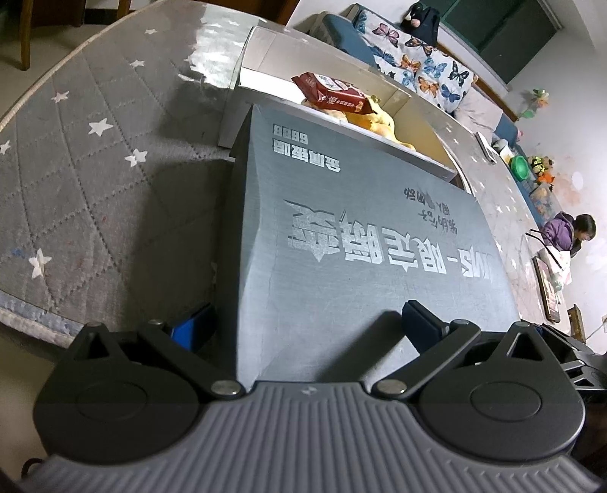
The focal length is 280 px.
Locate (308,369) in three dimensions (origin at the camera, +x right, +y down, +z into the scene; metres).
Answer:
(0.000, 0.054, 0.108)

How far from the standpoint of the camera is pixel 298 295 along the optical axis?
0.123m

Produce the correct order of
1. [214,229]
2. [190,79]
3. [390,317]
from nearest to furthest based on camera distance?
[390,317], [214,229], [190,79]

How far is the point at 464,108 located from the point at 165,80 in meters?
2.473

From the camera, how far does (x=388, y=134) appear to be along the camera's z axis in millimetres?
301

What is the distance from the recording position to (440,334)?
98mm

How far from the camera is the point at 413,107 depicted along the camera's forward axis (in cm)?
38.4

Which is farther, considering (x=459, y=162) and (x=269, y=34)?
(x=459, y=162)

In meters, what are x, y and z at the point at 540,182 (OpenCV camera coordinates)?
(2.324, -0.553, 2.090)

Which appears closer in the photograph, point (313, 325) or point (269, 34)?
point (313, 325)

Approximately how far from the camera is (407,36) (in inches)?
59.61

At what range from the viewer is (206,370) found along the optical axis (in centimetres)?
6.7

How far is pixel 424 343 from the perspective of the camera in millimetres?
110

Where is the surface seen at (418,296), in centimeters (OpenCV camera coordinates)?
(6.5, 3.5, 15.7)

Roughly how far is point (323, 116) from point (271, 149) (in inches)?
3.24

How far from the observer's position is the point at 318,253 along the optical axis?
0.139m

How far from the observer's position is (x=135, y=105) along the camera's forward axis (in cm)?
21.9

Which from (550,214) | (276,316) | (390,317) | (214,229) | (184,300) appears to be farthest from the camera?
(550,214)

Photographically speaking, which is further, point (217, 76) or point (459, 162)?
point (459, 162)

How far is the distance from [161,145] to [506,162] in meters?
3.008

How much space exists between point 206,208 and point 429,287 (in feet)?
0.548

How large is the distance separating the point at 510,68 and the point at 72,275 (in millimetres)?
4038
